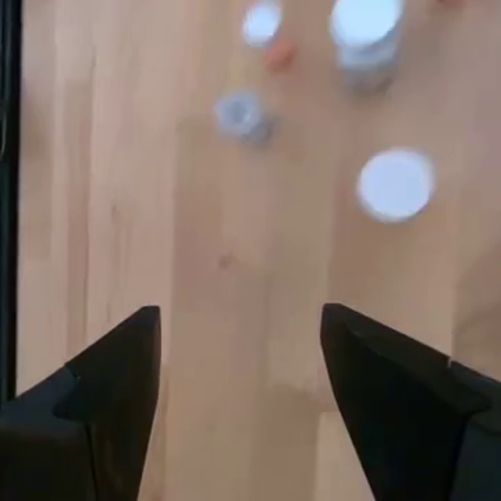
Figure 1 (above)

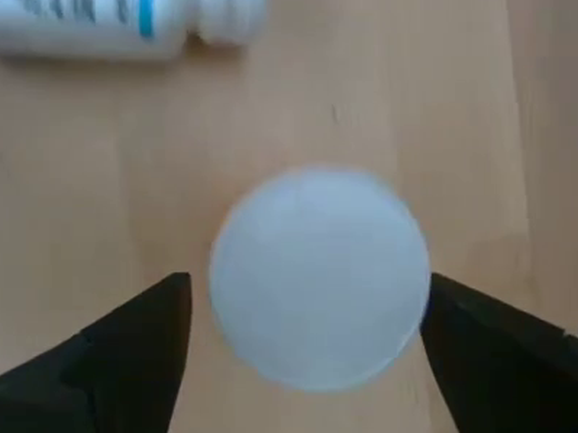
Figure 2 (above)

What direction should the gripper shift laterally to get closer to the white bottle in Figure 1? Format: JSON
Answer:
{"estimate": "right"}
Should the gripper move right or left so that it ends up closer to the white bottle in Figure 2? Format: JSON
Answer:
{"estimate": "left"}
